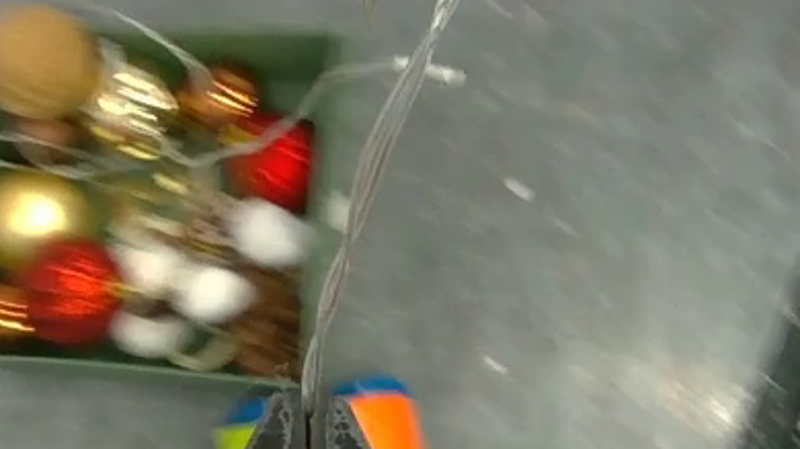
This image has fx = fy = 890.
Vertical direction in the photo, the red bauble at (68, 279) to the green box at (286, 58): up.
With respect to the green box at (286, 58), the red bauble at (68, 279) is positioned to the left in the frame.
